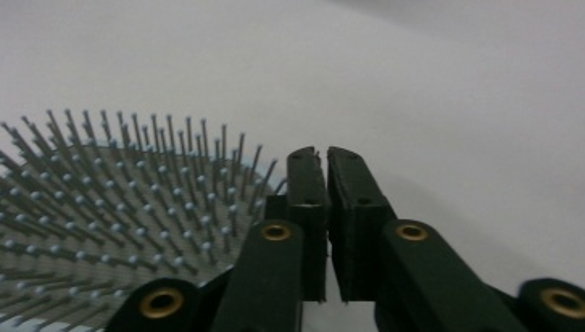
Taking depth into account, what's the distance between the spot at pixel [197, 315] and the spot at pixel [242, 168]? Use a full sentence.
The segment joining the spot at pixel [197, 315] and the spot at pixel [242, 168] has a length of 83mm.
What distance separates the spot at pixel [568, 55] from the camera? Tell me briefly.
The spot at pixel [568, 55] sits 173mm from the camera.
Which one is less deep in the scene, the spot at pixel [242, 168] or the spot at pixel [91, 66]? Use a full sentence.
Of the spot at pixel [242, 168] and the spot at pixel [91, 66], the camera is closer to the spot at pixel [242, 168].
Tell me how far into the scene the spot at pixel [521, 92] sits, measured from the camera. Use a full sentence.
From where the picture was taken, the spot at pixel [521, 92] is about 161mm away.
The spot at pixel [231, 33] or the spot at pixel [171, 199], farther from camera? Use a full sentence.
Given the spot at pixel [231, 33] and the spot at pixel [171, 199], the farther one from the lens is the spot at pixel [231, 33].
